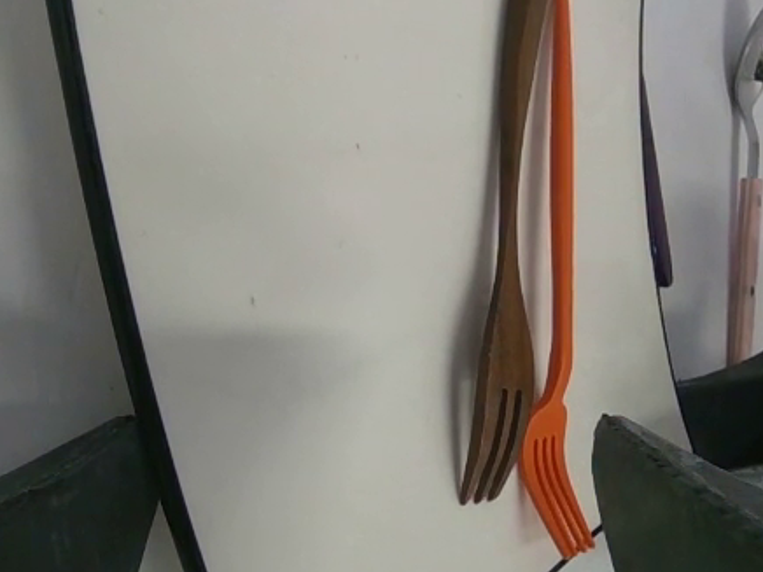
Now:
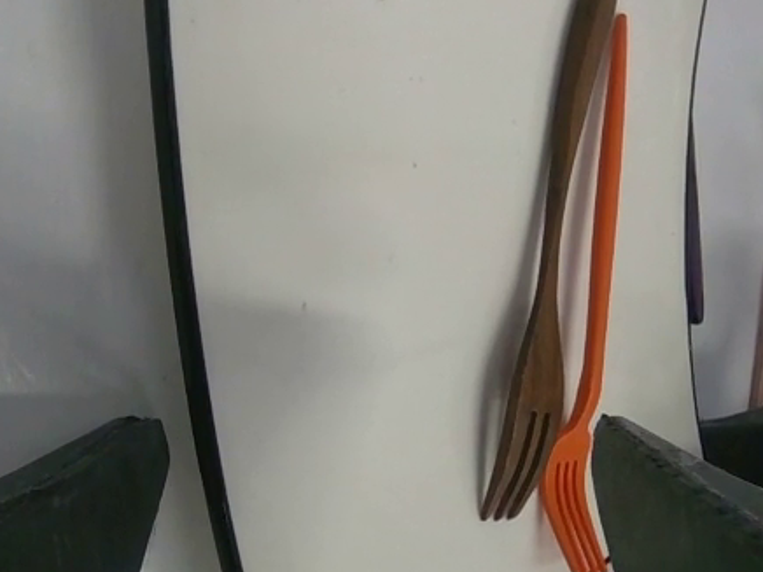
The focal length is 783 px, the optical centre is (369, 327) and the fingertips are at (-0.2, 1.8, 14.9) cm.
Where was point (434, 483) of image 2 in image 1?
[412, 476]
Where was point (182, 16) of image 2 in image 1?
[88, 6]
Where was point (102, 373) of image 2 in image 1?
[41, 389]
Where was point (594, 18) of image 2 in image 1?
out of view
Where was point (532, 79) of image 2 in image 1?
[475, 51]
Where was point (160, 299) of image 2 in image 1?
[94, 308]
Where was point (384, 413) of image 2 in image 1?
[350, 409]
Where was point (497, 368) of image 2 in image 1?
[464, 349]
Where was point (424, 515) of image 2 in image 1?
[401, 507]
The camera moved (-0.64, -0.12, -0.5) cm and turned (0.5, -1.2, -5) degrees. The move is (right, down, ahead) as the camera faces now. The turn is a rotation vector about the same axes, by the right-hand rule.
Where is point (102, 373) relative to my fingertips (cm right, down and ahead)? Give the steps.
Same point in image 1: (41, 389)
Lens distortion: small
Without the rotation = (41, 389) rotated by (-0.5, 1.2, 5) degrees = (56, 367)
Shift in x = 56 − 102 = -46 px
Pixels from centre = 56 − 369 = -313 px
Depth = (focal length × move right − pixels from centre × move ahead) / shift = (783 × (-0.64) − (-313) × (-0.5)) / (-46) = (-501.12 − 156.5) / (-46) = -657.62 / (-46) = 14.3 cm
Right of the camera = (x − centre x) × depth / focal length = (102 − 369) × 14.3 / 783 = -4.9 cm
Down from the camera = (y − centre y) × depth / focal length = (373 − 327) × 14.3 / 783 = 0.8 cm
From the fingertips = (right, down, depth) − fingertips = (-4.9, 0.8, 14.3) − (-0.2, 1.8, 14.9) = (-4.7, -1.0, -0.6) cm
Would the fingertips close on that exact spot? maybe
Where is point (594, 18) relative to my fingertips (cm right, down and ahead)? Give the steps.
Same point in image 1: out of view, so can't triangulate
Depth ≈ 24.3 cm
Right of the camera = (x − centre x) × depth / focal length = (594 − 369) × 24.3 / 783 = 7.0 cm
Down from the camera = (y − centre y) × depth / focal length = (18 − 327) × 24.3 / 783 = -9.6 cm
From the fingertips = (right, down, depth) − fingertips = (7.0, -9.6, 24.3) − (-0.2, 1.8, 14.9) = (7.2, -11.4, 9.4) cm
Would the fingertips close on that exact spot? no
